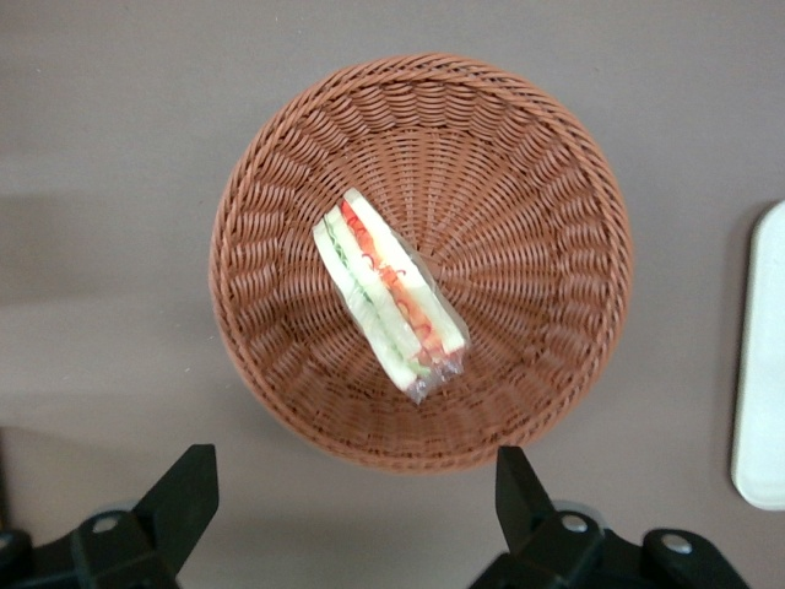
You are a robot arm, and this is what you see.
Give me the signed offset of the sandwich from the camera along each of the axes x right, y down, z forward, in cm.
Answer:
(-0.2, -0.5, 28.4)
